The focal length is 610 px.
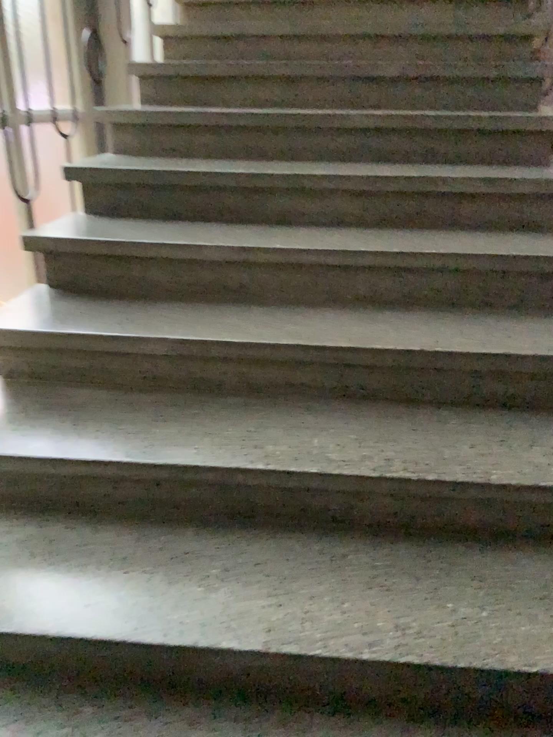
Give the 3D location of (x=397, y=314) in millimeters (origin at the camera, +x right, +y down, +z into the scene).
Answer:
(334, -128, 1668)

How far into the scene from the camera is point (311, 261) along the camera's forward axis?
5.56 feet

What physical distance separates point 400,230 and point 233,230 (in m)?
0.50

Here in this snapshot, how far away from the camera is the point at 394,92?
2.31 meters

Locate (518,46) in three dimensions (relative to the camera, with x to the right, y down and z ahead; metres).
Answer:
(0.97, -1.26, 2.45)

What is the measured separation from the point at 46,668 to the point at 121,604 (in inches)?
7.9

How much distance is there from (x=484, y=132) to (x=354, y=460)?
4.69 feet

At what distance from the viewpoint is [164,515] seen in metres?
1.35

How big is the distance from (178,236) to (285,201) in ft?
1.33

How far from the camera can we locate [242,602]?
3.68 feet

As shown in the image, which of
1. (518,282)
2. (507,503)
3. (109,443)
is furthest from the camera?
(518,282)

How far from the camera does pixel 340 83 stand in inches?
93.6

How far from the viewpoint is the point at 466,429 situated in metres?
1.40

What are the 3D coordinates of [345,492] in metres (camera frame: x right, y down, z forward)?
(0.15, 0.28, 1.27)

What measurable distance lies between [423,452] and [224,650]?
22.4 inches

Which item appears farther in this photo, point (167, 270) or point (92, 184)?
point (92, 184)

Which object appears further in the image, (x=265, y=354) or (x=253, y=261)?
(x=253, y=261)

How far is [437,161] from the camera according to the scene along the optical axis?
2072 mm

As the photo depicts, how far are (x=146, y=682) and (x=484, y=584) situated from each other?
656 mm

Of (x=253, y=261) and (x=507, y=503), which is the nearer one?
(x=507, y=503)

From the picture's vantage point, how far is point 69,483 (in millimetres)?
1346

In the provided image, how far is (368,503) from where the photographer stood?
129 centimetres

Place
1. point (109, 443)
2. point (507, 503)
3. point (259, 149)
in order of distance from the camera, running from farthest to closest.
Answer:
point (259, 149) > point (109, 443) > point (507, 503)
